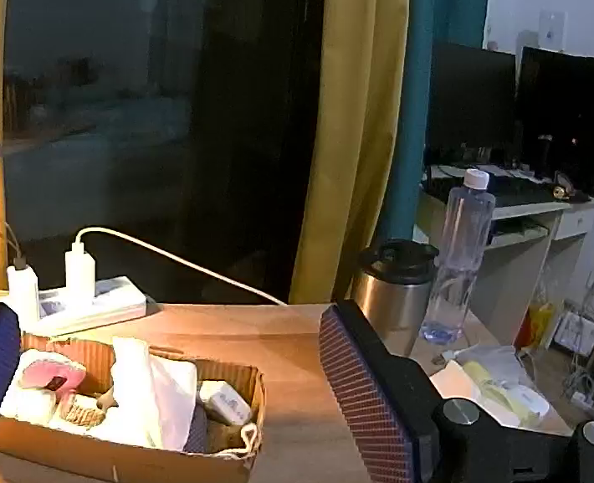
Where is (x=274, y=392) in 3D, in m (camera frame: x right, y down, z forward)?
(-0.019, 0.171, 0.570)

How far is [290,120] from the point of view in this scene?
125.8cm

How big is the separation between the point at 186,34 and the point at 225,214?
457mm

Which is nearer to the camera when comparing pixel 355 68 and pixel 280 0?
pixel 355 68

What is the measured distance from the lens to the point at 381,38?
1050mm

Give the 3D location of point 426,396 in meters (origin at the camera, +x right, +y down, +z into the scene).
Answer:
(0.028, 0.032, 0.102)

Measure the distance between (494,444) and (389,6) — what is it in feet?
3.588

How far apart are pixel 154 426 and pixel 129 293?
0.308 meters

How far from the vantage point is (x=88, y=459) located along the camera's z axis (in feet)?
1.266

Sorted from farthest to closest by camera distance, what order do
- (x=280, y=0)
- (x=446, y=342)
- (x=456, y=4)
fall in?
(x=456, y=4)
(x=280, y=0)
(x=446, y=342)

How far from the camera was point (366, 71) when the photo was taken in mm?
1033

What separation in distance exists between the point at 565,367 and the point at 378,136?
1.466m

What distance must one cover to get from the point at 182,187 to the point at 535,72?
1.371 metres

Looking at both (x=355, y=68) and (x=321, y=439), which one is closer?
(x=321, y=439)

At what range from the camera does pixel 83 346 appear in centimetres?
48.3

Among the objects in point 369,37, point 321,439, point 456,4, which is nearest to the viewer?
point 321,439

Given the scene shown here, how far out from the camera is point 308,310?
0.743 m

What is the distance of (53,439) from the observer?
371 millimetres

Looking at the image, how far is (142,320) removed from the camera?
660 millimetres

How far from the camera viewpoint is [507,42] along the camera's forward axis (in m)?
1.934

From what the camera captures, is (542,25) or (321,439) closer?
(321,439)

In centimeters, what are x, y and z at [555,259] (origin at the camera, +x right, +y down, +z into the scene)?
(98.2, 9.8, 177.3)

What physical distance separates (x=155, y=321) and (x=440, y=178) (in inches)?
40.88
